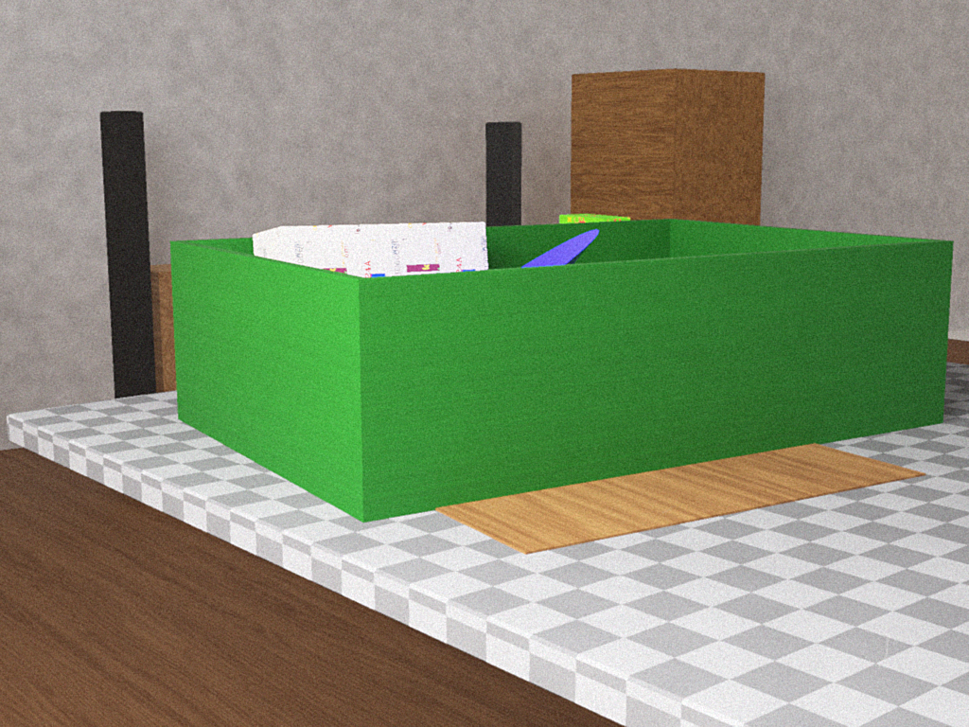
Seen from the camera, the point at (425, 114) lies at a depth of 4.43 m.
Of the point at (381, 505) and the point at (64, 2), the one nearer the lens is the point at (381, 505).
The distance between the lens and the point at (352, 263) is 1.20 m.
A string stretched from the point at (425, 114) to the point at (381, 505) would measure 3.64 m.
